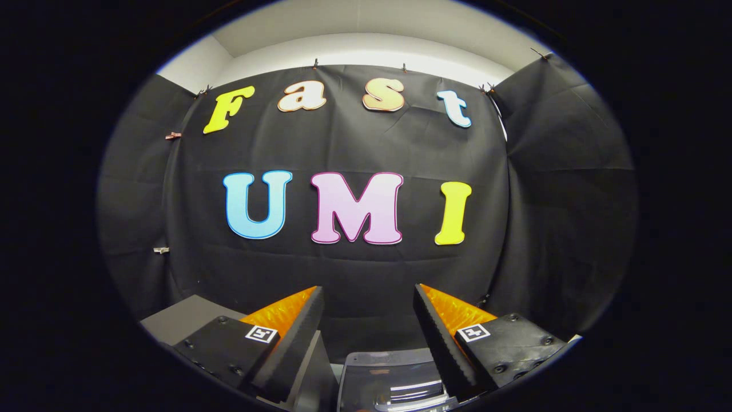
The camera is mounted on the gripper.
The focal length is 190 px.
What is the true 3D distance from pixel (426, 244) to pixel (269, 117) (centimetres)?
Between pixel (426, 244) and pixel (269, 117), the distance is 89.0 cm.
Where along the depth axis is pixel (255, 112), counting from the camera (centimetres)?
The camera is separated from pixel (255, 112) by 61.8 cm.
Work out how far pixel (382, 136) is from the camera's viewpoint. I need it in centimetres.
Seen from the camera, pixel (382, 136) lies at a depth of 64.9 cm.
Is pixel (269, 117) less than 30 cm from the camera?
no
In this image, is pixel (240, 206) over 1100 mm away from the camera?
no
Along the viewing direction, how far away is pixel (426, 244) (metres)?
Along the camera's viewing axis, pixel (426, 244) is 0.662 m out.
